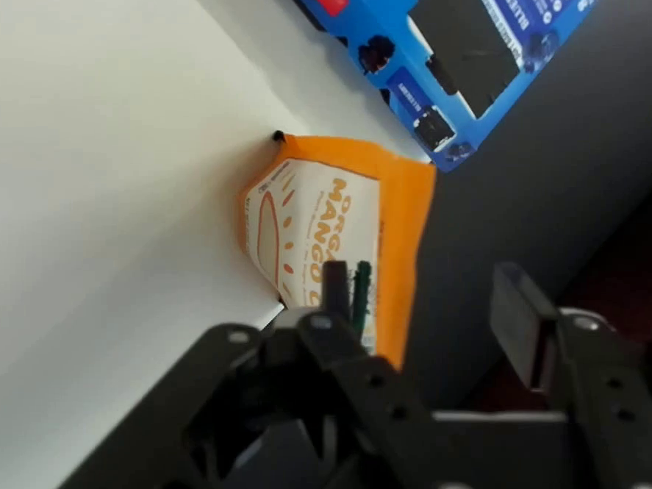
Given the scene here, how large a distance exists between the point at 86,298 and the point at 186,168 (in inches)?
4.11

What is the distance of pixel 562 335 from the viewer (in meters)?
0.123

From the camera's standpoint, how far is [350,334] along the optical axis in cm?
12.2

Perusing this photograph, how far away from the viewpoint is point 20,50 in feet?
0.955

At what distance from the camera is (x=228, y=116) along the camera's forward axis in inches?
13.90

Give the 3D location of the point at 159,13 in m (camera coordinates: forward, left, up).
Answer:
(0.318, 0.098, 0.137)

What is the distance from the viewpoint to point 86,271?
338 mm

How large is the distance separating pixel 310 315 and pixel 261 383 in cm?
2.1

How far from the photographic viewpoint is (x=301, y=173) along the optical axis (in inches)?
11.38

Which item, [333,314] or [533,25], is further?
[533,25]

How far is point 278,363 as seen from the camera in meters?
0.118

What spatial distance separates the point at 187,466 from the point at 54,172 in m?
0.279

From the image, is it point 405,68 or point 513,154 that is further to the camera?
point 513,154

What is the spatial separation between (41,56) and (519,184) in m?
0.542

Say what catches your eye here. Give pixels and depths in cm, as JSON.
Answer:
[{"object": "packet", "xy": [318, 211], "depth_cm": 26.7}]

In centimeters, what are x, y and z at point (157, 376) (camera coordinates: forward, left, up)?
(37.9, 11.9, -9.3)

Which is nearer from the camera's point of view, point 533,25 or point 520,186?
point 533,25

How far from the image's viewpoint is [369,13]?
0.313m
